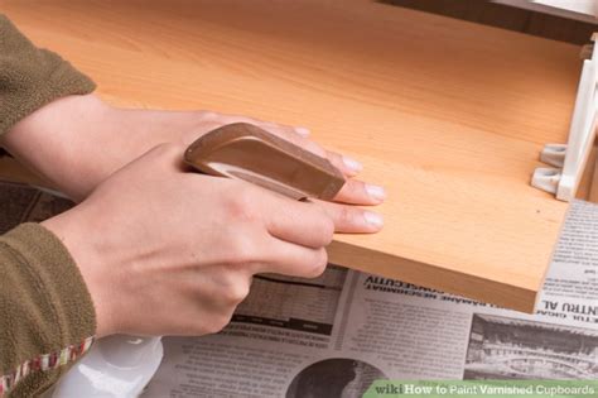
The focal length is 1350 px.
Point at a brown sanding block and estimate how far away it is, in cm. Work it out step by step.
Position in the image: (264, 162)
Edge pixels: (191, 144), (343, 183)
Size in pixels = √((343 - 191)² + (183 - 144)²) = 157 px
Actual size ≈ 7.8 cm
Depth = focal length × actual size / size in pixels = 1350 × 7.8 / 157 = 67.1 cm
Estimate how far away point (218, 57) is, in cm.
81.2
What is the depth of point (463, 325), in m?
0.929
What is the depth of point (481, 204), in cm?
70.7
